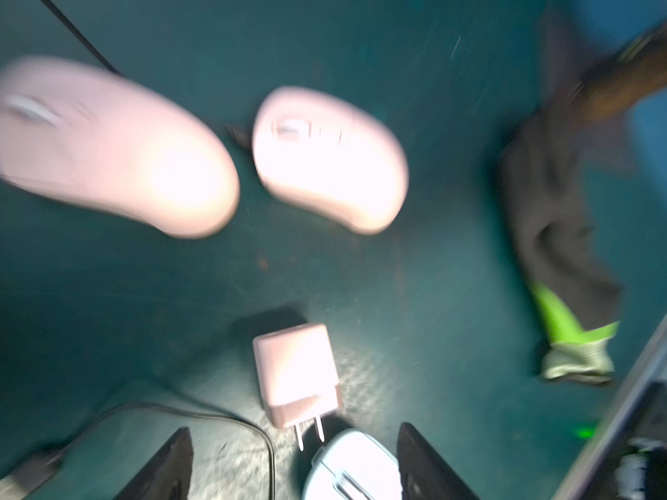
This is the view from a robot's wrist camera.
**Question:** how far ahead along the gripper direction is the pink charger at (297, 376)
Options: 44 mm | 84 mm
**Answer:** 44 mm

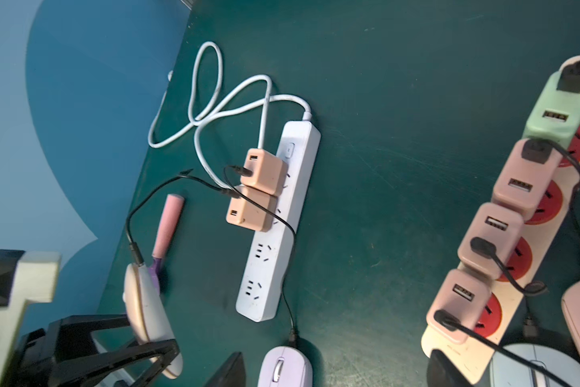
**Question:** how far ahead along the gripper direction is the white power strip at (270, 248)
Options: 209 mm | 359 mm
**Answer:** 209 mm

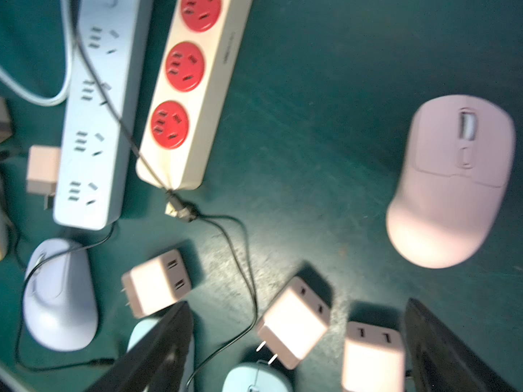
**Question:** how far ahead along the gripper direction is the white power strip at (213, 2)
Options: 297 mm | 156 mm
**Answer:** 156 mm

